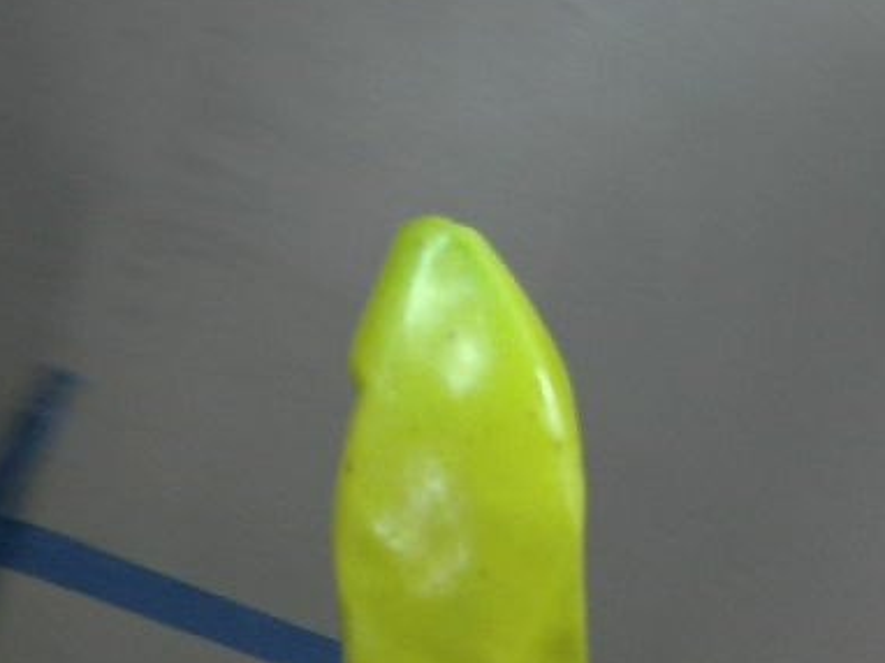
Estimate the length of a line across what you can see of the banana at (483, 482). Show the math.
True size ≈ 2.9 cm
Edges: (339, 486), (583, 480)
Size in pixels = √((583 - 339)² + (486 - 480)²) = 244 px
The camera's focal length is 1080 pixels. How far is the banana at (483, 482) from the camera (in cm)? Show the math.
Depth = focal length × true size / size in pixels = 1080 × 2.9 / 244 = 12.8 cm
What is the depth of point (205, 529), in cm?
25.2
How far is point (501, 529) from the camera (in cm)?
12.4
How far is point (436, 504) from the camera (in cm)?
12.4
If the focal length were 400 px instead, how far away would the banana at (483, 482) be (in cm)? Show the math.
Depth = focal length × true size / size in pixels = 400 × 2.9 / 244 = 4.8 cm
